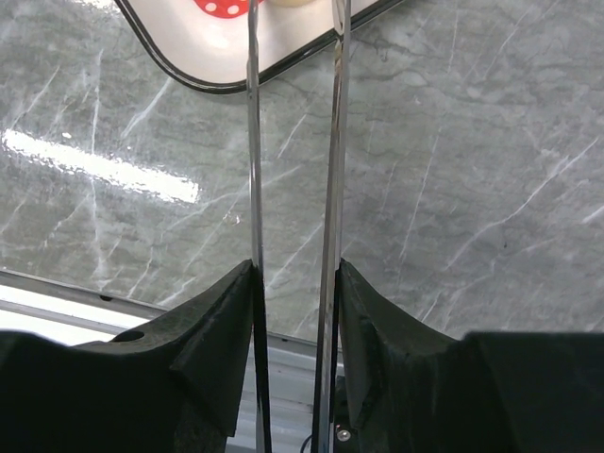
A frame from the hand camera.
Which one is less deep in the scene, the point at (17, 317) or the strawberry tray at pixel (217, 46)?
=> The strawberry tray at pixel (217, 46).
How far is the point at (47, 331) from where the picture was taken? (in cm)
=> 24.6 cm.
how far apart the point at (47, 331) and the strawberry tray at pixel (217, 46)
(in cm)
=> 21.5 cm.
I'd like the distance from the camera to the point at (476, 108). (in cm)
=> 23.3 cm.
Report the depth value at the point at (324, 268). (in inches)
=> 10.2 in.
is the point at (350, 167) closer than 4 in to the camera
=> No.
